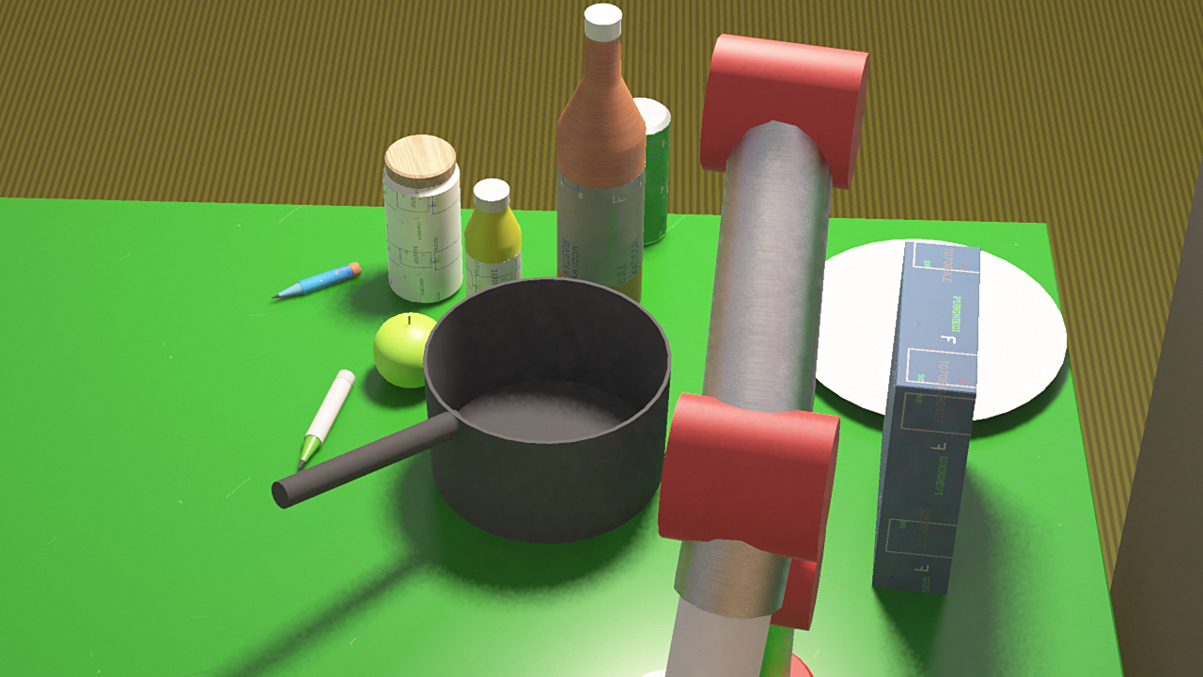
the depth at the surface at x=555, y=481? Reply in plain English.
The depth of the surface at x=555, y=481 is 1.98 meters.

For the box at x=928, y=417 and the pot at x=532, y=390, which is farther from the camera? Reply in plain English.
Looking at the box at x=928, y=417 and the pot at x=532, y=390, the one further back is the pot.

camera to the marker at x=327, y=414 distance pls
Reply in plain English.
The camera depth at the marker at x=327, y=414 is 2.12 meters.

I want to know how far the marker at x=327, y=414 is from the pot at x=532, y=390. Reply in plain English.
The vector from the marker at x=327, y=414 to the pot at x=532, y=390 has a length of 0.18 meters.

